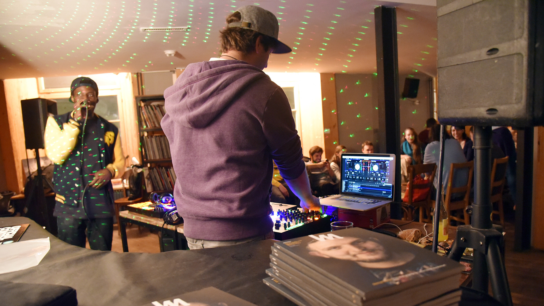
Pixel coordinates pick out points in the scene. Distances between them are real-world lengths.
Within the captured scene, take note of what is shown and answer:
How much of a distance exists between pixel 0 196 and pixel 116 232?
56.3 inches

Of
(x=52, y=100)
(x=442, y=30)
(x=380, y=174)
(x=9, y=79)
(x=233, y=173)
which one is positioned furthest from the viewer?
(x=9, y=79)

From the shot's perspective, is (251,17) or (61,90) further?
(61,90)

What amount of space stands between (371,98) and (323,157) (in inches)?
70.1

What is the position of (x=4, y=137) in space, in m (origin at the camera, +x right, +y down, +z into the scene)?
(-4.11, -0.24, 5.29)

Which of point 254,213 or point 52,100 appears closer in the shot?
point 254,213

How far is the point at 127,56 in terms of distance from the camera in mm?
4375

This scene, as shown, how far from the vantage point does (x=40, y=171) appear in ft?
13.5

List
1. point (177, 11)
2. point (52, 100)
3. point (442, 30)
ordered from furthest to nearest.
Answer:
1. point (52, 100)
2. point (177, 11)
3. point (442, 30)

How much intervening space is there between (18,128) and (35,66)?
1.45 m

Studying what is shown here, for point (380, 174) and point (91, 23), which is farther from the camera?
point (91, 23)

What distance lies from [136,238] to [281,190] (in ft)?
6.83

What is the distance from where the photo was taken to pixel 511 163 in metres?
4.44

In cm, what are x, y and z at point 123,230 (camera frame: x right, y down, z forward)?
(-110, 57, 254)

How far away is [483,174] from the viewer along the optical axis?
0.85 metres

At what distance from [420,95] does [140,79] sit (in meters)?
6.39

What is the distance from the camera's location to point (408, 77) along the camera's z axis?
7961 millimetres

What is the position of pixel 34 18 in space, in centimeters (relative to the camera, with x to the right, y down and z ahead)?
(-194, -110, 282)

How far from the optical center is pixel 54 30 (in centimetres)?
315

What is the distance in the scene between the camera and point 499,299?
2.48 feet

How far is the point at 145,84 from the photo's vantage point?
5.74 meters

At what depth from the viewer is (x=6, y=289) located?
0.58 m

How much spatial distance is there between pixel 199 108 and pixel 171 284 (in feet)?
1.70
